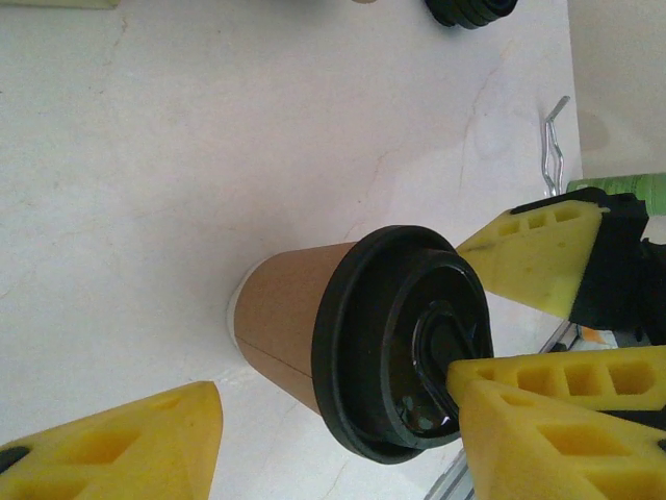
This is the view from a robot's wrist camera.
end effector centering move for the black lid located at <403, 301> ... 0.8 in right and 0.1 in up.
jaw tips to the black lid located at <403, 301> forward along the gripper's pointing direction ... 1.6 in.
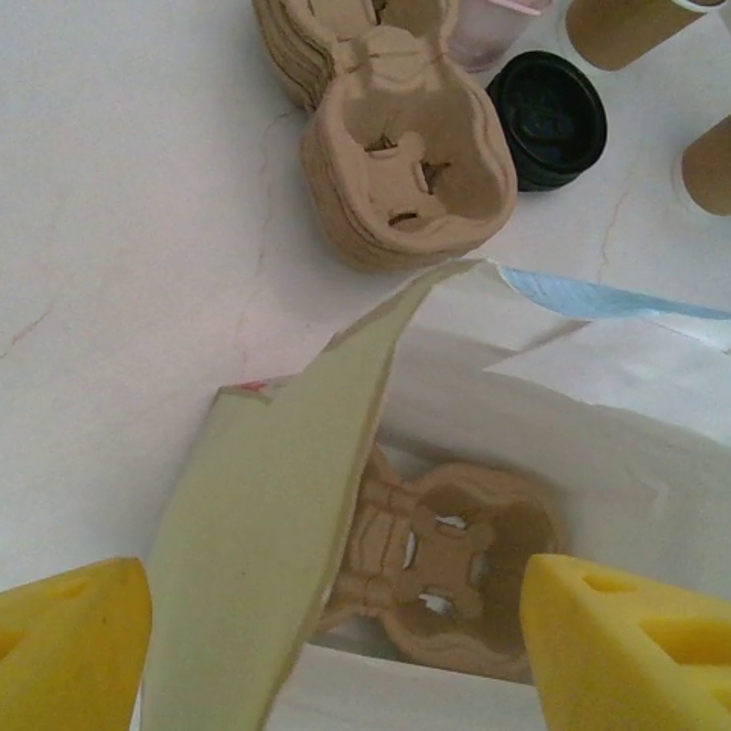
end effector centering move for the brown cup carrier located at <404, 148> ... 1.7 in right and 1.3 in up.
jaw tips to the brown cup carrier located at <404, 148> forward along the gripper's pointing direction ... 12.2 in.
